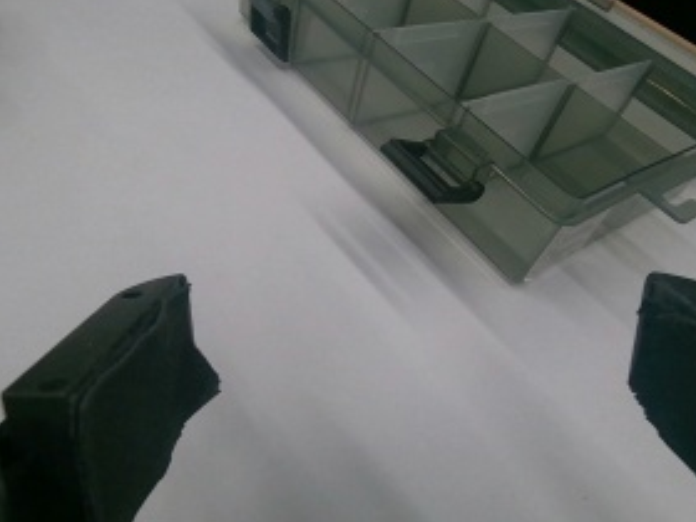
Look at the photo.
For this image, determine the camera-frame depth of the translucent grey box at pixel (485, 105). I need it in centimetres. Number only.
17.9
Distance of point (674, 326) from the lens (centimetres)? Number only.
8.1
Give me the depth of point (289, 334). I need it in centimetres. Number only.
15.2
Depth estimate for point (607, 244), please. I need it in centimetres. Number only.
21.2
